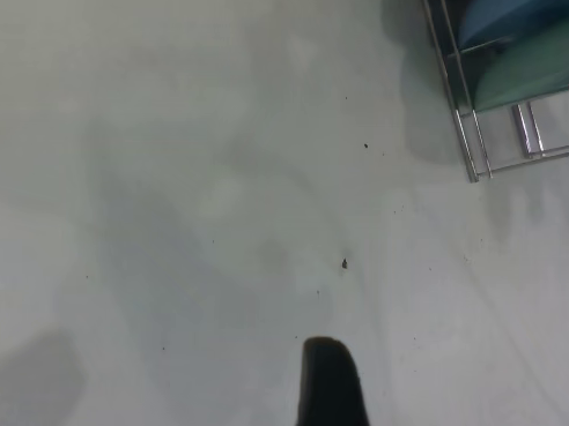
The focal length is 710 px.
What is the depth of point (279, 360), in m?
0.12
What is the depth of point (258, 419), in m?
0.28
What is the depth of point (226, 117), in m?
0.29
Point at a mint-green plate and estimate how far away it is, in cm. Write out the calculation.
Location: (537, 67)
Edge pixels: (519, 42), (537, 96)
Span in pixels = √((537 − 519)² + (96 − 42)²) = 57 px
Physical span ≈ 3.1 cm
Depth = focal length × physical span / span in pixels = 710 × 3.1 / 57 = 38.6 cm
